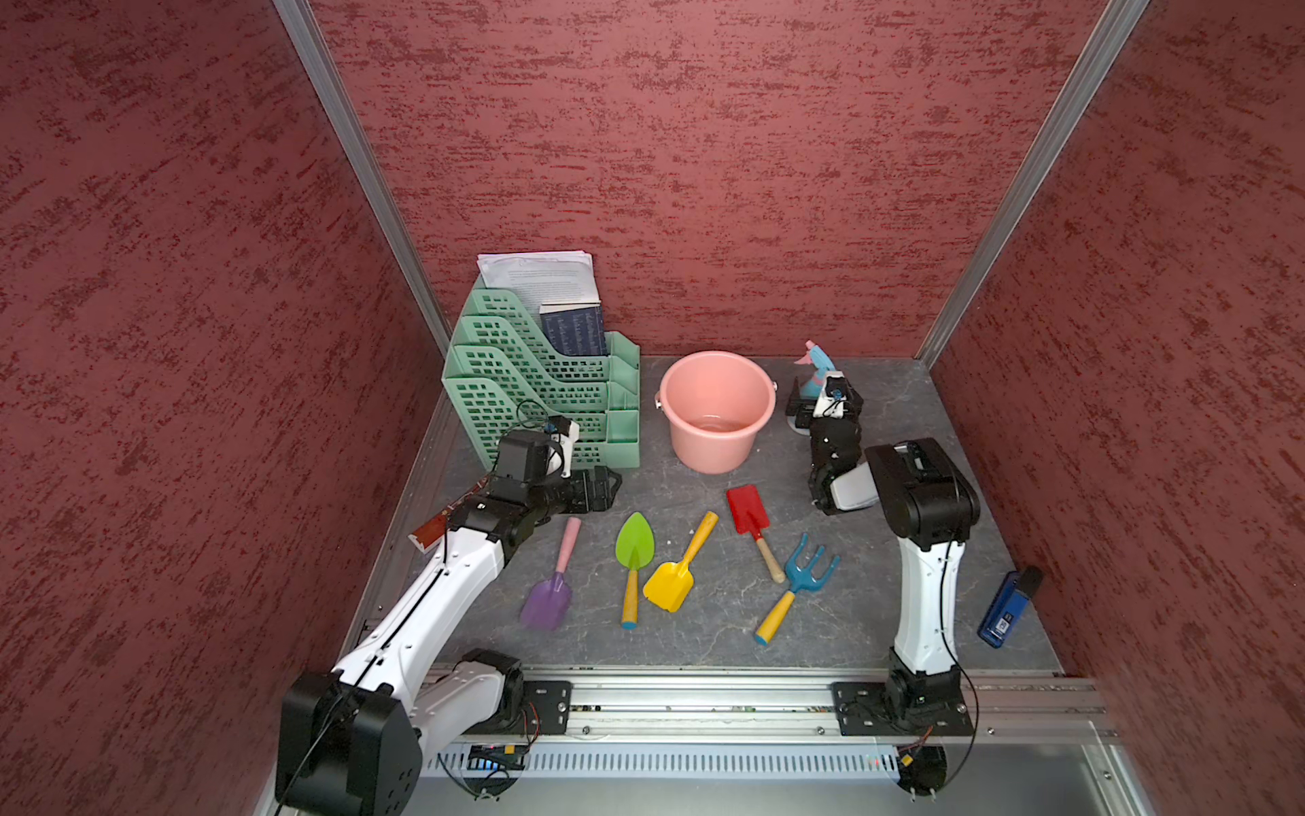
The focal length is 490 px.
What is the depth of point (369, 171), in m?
0.880
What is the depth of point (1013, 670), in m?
0.811
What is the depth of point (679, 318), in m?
1.173
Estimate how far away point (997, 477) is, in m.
1.010
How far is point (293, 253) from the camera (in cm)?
73.3
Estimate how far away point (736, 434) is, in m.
0.872
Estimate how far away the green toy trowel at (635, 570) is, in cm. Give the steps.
Endpoints: (635, 511), (635, 629)
Actual size: about 21.1 cm
Size in the image = 629 - 511 = 118 px
Distance from the camera = focal length * actual size / size in the image = 490 * 21.1 / 118 = 87.6 cm
